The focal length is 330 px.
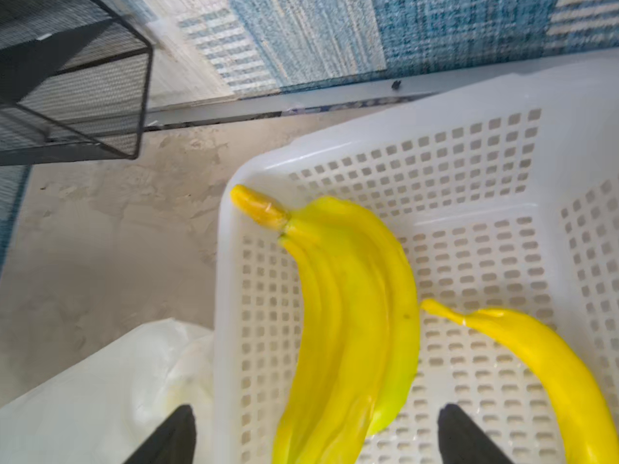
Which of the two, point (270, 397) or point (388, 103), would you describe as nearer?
point (270, 397)

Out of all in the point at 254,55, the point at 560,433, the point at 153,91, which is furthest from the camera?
the point at 153,91

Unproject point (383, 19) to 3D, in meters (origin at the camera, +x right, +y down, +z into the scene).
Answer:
(0.069, -0.183, 0.306)

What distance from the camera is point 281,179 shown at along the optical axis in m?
0.247

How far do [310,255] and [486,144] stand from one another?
0.140 metres

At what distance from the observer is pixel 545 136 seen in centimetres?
20.5

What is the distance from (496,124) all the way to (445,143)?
0.105 feet

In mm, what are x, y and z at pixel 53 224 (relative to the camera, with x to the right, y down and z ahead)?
(-400, -11, 521)

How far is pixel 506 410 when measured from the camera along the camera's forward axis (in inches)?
9.34

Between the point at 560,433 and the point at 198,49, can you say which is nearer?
the point at 560,433

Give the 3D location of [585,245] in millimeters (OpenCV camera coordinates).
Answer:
(193, 9, 223)

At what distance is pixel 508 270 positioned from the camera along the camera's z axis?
0.258 metres

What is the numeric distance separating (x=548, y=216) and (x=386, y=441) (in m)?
0.215

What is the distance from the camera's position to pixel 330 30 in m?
0.328

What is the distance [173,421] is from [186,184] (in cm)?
38.4

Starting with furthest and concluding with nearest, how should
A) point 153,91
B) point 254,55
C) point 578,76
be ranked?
point 153,91 > point 254,55 > point 578,76

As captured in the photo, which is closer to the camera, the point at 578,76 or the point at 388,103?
the point at 578,76

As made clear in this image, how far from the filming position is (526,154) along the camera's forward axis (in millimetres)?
222

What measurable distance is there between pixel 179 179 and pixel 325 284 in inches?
11.66

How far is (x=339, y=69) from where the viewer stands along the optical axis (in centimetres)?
37.2

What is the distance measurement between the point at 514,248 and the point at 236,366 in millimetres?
233

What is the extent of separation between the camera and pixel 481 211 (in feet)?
0.915

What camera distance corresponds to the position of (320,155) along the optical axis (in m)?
0.237
